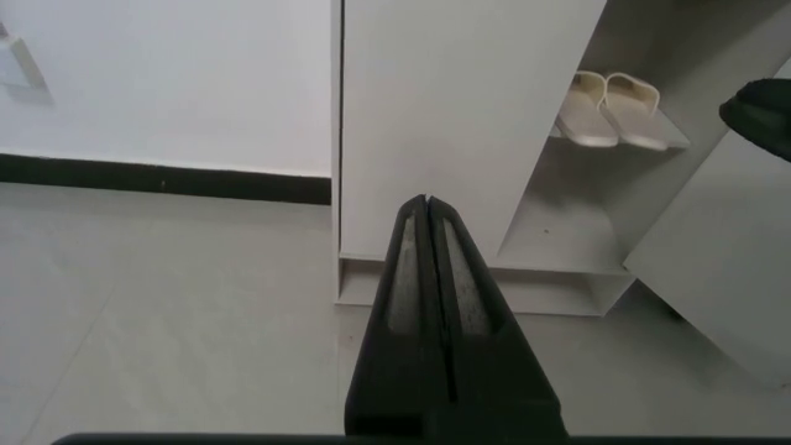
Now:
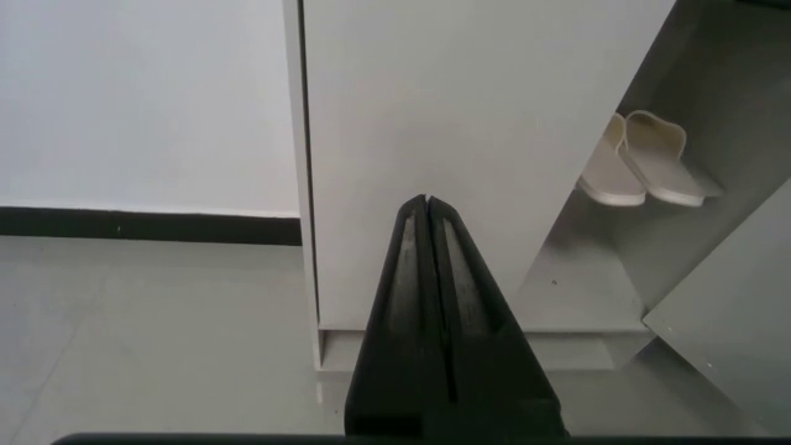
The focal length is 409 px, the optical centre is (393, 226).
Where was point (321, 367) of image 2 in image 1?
[339, 299]
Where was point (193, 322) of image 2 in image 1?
[228, 261]
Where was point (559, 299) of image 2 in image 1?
[549, 244]
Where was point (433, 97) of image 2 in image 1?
[442, 37]
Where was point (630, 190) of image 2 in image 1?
[605, 134]
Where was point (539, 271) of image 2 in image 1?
[533, 221]
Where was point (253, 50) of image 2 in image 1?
[291, 20]
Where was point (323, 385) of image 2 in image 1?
[340, 317]
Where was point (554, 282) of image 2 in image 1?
[546, 230]
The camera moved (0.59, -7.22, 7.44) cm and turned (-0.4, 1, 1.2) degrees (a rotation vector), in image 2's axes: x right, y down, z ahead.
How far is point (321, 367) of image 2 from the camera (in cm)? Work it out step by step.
Same point in image 1: (339, 299)
Lens distortion: small
With the camera's turn undone = (339, 299) rotated by (0.4, -1, -1.2) degrees = (333, 297)
Shift in y = 297 - 367 = -70 px
Pixels from centre = 297 - 226 = 71 px
Depth = (focal length * move down - pixels from centre * move ahead) / shift = (409 * (-7.22) - 71 * 7.44) / (-70) = (-2952.98 - 528.24) / (-70) = -3481.22 / (-70) = 49.7 cm
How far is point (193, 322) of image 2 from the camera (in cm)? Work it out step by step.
Same point in image 1: (228, 261)
Lens distortion: small
With the camera's turn undone = (228, 261) rotated by (0.4, -1, -1.2) degrees = (220, 262)
Shift in y = 262 - 322 = -60 px
Pixels from centre = 262 - 226 = 36 px
Depth = (focal length * move down - pixels from centre * move ahead) / shift = (409 * (-7.22) - 36 * 7.44) / (-60) = (-2952.98 - 267.84) / (-60) = -3220.82 / (-60) = 53.7 cm
